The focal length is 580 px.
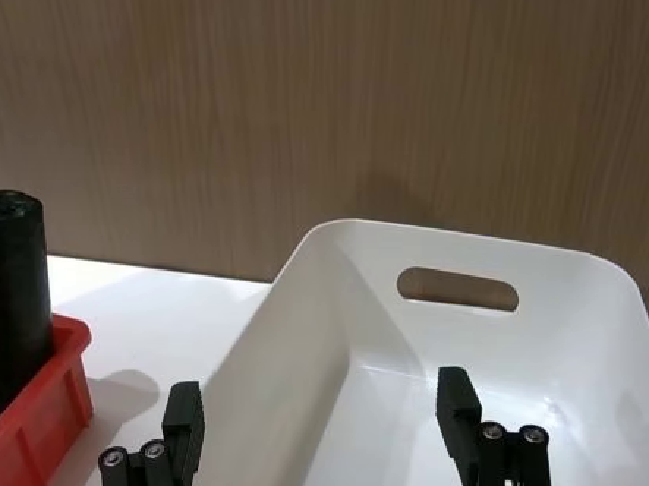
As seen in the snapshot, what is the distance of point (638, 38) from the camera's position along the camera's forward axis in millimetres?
354

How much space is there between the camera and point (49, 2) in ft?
1.40

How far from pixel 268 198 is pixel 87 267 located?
20.5 cm

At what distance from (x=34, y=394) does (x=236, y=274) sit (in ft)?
0.78

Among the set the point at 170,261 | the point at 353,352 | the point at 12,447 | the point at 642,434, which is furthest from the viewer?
the point at 170,261

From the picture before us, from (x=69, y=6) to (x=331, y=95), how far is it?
0.703 ft

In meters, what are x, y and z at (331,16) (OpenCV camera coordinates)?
(0.005, -0.155, 0.388)

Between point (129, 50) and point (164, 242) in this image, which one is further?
point (164, 242)

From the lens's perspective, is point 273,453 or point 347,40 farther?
point 347,40

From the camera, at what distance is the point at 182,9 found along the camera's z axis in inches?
16.06

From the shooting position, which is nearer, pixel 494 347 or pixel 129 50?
pixel 494 347

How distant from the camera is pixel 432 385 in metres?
0.41

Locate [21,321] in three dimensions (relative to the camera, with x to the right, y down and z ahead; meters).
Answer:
(-0.168, 0.043, 0.315)

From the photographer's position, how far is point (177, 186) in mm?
492

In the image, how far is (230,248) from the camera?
20.27 inches

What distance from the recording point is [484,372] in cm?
39.8

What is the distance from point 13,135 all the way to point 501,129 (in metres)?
0.41

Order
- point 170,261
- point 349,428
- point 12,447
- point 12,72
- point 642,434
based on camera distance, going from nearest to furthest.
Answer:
point 642,434 < point 12,447 < point 349,428 < point 12,72 < point 170,261

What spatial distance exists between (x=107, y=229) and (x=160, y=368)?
0.17 metres

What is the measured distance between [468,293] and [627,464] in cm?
21.3

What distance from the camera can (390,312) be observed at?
1.332 feet

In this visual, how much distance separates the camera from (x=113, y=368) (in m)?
0.43

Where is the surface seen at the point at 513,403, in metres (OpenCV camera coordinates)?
(0.124, 0.105, 0.387)
